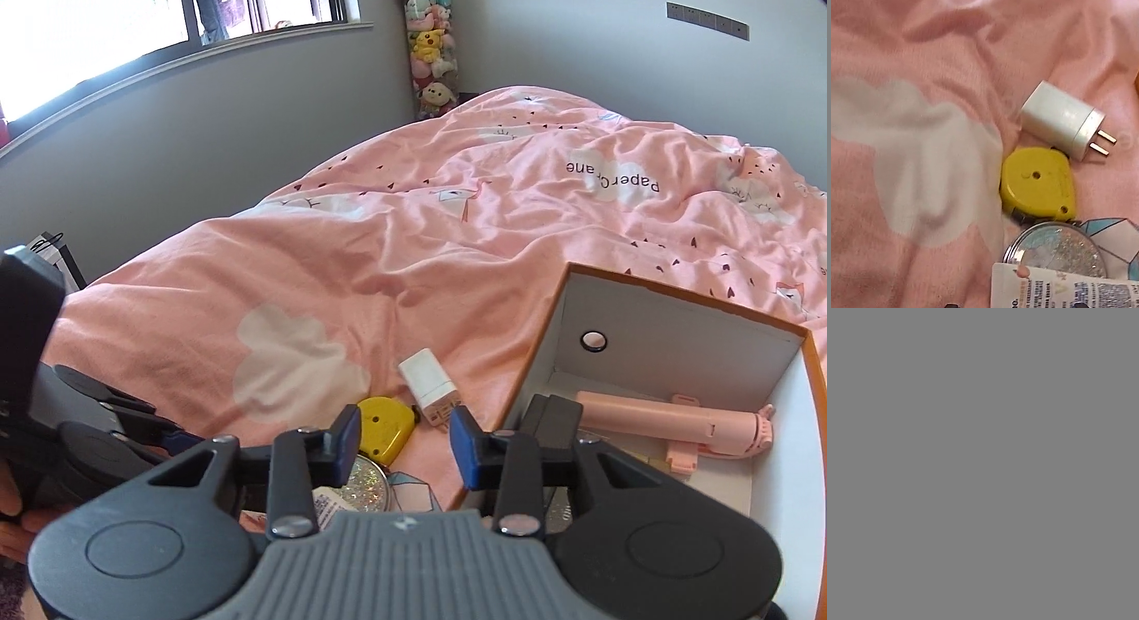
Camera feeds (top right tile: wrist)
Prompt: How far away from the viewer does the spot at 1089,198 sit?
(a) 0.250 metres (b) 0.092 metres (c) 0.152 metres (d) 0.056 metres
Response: a

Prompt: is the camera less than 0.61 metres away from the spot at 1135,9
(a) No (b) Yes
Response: b

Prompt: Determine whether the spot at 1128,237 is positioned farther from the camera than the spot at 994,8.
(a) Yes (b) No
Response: b

